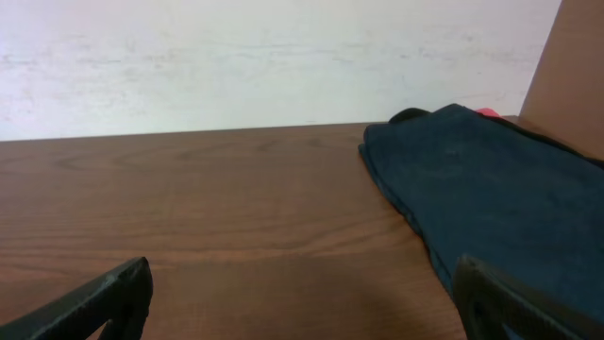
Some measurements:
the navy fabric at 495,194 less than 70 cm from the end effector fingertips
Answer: yes
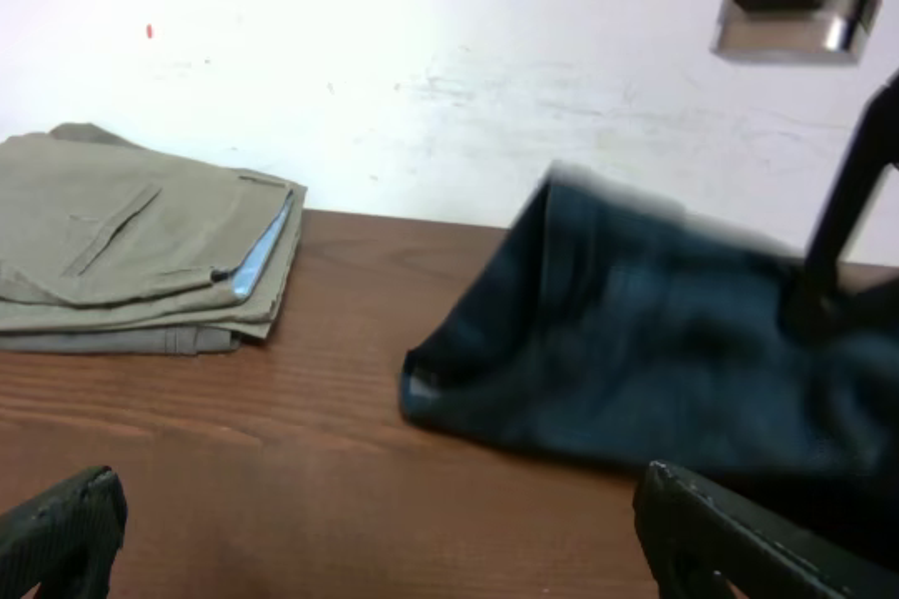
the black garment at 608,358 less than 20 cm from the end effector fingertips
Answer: no
